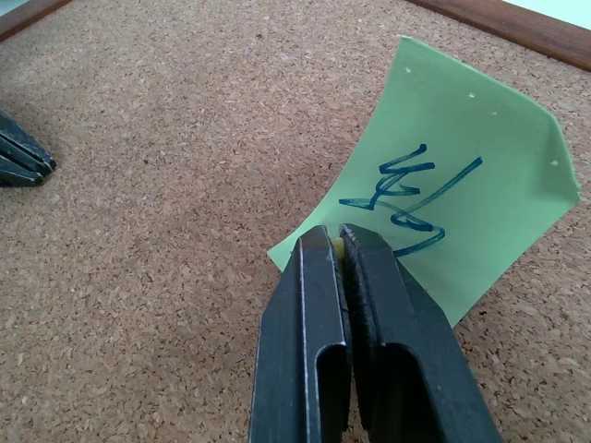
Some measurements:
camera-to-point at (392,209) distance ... 0.11 meters.
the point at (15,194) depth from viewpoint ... 0.14 meters.
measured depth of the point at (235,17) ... 0.18 meters.
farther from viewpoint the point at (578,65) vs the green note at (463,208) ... The point at (578,65).
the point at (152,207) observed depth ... 0.13 meters.
